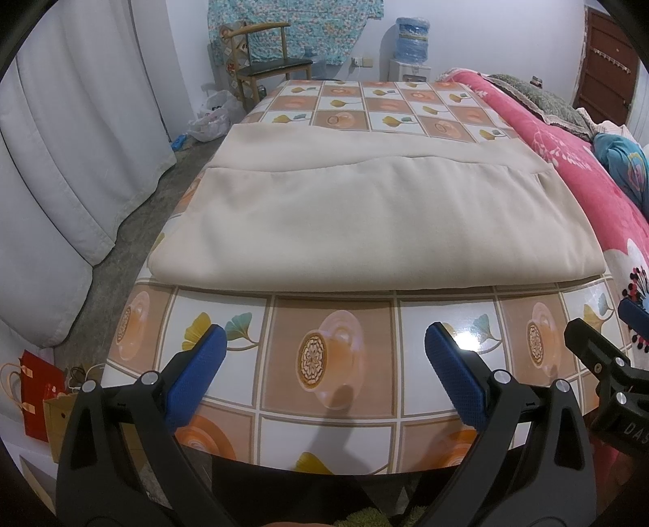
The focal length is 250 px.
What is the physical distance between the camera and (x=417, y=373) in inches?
6.37

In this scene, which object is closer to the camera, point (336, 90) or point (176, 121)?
point (336, 90)

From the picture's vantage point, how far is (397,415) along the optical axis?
0.146m

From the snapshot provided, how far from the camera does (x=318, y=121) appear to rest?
1.309 feet

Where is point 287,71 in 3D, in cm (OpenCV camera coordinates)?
(-21.9, -109.2, 113.8)

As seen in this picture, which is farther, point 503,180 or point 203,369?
point 503,180

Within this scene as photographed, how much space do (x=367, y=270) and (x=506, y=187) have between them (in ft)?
0.605

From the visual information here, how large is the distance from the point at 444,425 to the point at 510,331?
0.100 metres

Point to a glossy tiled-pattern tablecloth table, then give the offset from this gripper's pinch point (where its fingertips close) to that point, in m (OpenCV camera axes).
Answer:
(333, 324), offset (0.006, 0.015, 0.058)

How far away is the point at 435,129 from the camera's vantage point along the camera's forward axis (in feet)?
1.240

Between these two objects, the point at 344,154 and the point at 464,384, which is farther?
the point at 344,154

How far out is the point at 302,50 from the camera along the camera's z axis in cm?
141.5

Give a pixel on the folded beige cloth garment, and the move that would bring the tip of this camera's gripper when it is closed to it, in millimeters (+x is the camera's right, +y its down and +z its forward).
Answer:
[365,226], offset (30, -60, 58)

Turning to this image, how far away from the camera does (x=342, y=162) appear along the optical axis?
0.823 feet

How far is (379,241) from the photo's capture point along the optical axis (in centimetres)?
18.1

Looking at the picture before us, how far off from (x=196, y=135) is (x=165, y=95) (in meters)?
0.428

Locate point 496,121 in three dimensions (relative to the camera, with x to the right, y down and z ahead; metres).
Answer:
(0.390, -0.316, 0.407)

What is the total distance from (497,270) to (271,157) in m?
0.255

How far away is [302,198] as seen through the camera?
8.94 inches
